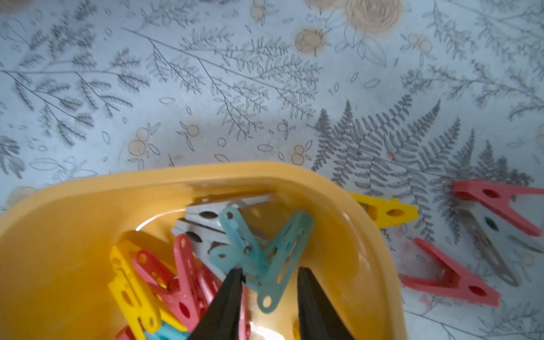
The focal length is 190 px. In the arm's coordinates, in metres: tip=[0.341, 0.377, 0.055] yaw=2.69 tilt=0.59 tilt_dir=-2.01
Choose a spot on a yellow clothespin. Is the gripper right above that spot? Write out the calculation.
Yellow clothespin: pixel (388, 213)
Where the gripper would land: (270, 270)
Offset right in the image ≈ 0.077 m
Offset up in the image ≈ 0.029 m
Image right, in the arm's axes = (cos(yaw), sin(yaw)) = (cos(2.69), sin(2.69)) = (-0.900, 0.436)
Image up, in the arm's axes = (-sin(yaw), cos(yaw)) = (-0.436, -0.900)
Move = offset right × image right + offset up × image up = 0.077 × (-0.900, 0.436) + 0.029 × (-0.436, -0.900) = (-0.082, 0.007) m
New position = tip + move = (0.341, 0.377) + (-0.082, 0.007) = (0.259, 0.384) m
Length of the move = √((-0.082)² + 0.007²) = 0.082 m
Lined up (within 0.02 m)? 0.082 ≥ 0.02, so no
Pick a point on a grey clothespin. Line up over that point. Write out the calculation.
Grey clothespin: pixel (493, 233)
Where the gripper would land: (270, 270)
Offset right in the image ≈ 0.142 m
Offset up in the image ≈ 0.018 m
Image right, in the arm's axes = (cos(yaw), sin(yaw)) = (cos(2.69), sin(2.69)) = (-0.900, 0.436)
Image up, in the arm's axes = (-sin(yaw), cos(yaw)) = (-0.436, -0.900)
Move = offset right × image right + offset up × image up = 0.142 × (-0.900, 0.436) + 0.018 × (-0.436, -0.900) = (-0.136, 0.046) m
New position = tip + move = (0.341, 0.377) + (-0.136, 0.046) = (0.205, 0.423) m
Length of the move = √((-0.136)² + 0.046²) = 0.144 m
Lined up to begin with (within 0.02 m)? 0.144 ≥ 0.02, so no
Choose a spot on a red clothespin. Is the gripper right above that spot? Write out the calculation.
Red clothespin: pixel (461, 285)
Where the gripper would land: (270, 270)
Offset right in the image ≈ 0.119 m
Offset up in the image ≈ -0.012 m
Image right, in the arm's axes = (cos(yaw), sin(yaw)) = (cos(2.69), sin(2.69)) = (-0.900, 0.436)
Image up, in the arm's axes = (-sin(yaw), cos(yaw)) = (-0.436, -0.900)
Move = offset right × image right + offset up × image up = 0.119 × (-0.900, 0.436) + (-0.012) × (-0.436, -0.900) = (-0.102, 0.063) m
New position = tip + move = (0.341, 0.377) + (-0.102, 0.063) = (0.239, 0.440) m
Length of the move = √((-0.102)² + 0.063²) = 0.120 m
Lined up (within 0.02 m)? 0.120 ≥ 0.02, so no
